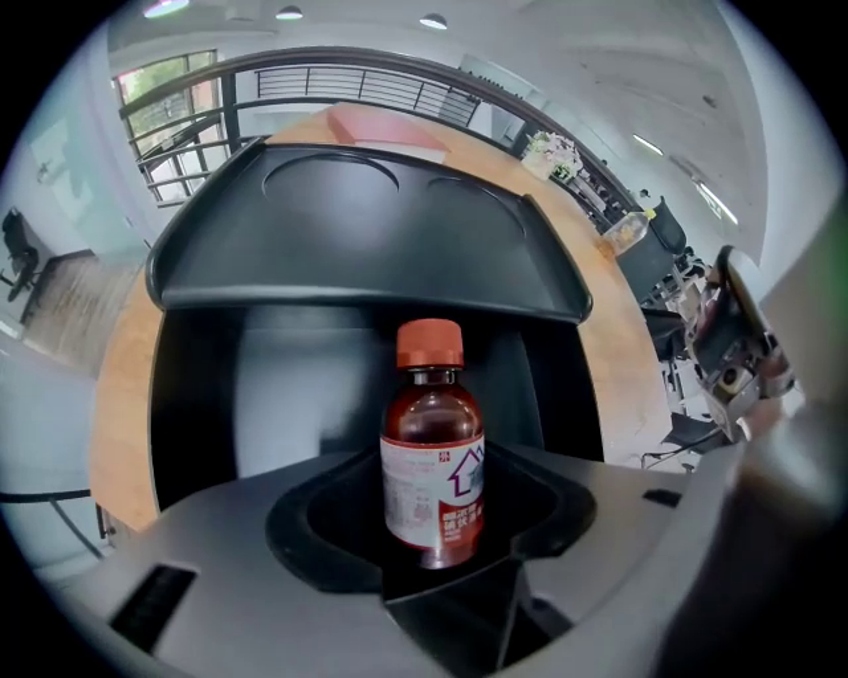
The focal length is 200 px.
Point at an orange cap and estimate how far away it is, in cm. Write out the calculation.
Location: (431, 339)
Opposite edges: (397, 344), (461, 342)
Size in pixels = √((461 - 397)² + (344 - 342)²) = 64 px
Real size ≈ 2.7 cm
Distance from the camera = focal length · real size / size in pixels = 200 · 2.7 / 64 = 8.4 cm
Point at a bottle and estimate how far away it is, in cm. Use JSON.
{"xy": [431, 441], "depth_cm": 7.2}
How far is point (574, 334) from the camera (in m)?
0.126
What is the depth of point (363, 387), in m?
0.120
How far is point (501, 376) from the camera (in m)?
0.159
